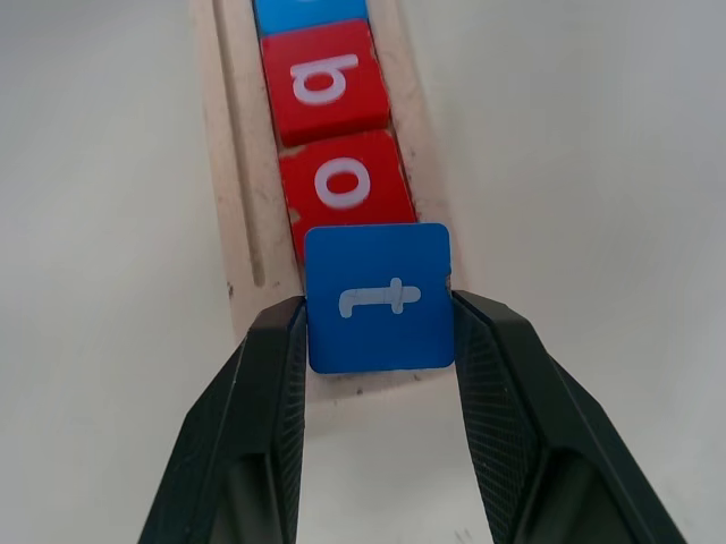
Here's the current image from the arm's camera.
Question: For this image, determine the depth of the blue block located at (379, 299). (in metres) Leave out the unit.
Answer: 0.094

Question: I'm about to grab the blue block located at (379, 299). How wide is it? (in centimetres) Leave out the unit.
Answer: 3.0

